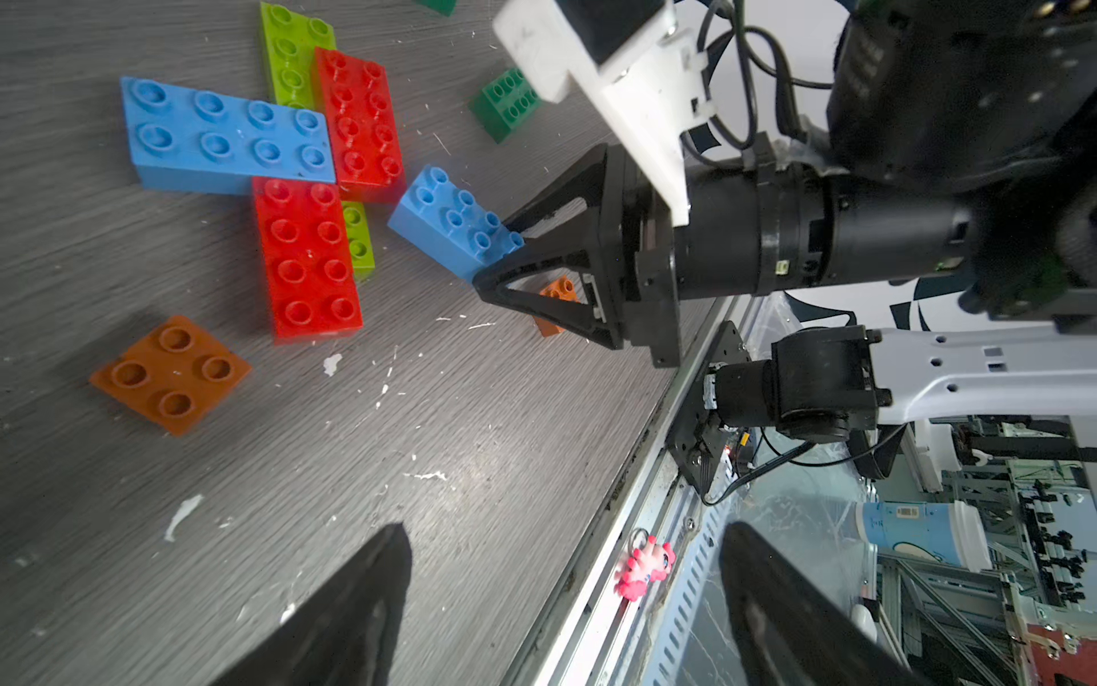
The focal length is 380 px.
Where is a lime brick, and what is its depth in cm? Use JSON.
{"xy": [295, 32], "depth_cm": 19.6}
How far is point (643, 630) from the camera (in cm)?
29.9
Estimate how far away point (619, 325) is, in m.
0.171
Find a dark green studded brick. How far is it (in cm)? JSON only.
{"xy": [504, 103], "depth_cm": 28.3}
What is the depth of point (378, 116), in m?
0.198
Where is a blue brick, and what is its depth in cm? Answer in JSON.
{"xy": [207, 139], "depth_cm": 14.8}
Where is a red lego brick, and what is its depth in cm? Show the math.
Pixel: (299, 208)
Opposite edges: (296, 180), (319, 336)
Apparent size = sqrt((319 - 296)**2 + (336 - 180)**2) = 158 px
Real size ~ 6.6 cm
Depth = focal length * real size / apparent size = 380 * 6.6 / 158 = 15.9 cm
